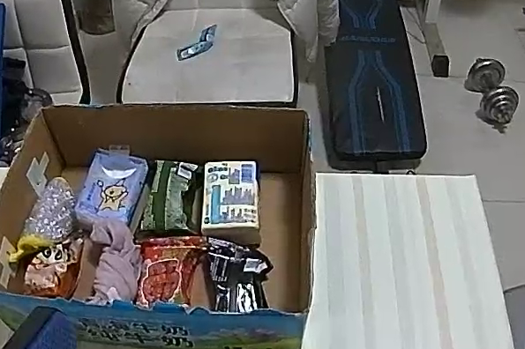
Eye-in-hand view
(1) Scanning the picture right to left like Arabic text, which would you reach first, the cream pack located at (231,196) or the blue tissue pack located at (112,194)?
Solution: the cream pack
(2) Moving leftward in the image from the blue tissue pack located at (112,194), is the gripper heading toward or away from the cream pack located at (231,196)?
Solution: away from
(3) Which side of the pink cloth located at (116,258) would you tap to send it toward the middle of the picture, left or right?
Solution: left
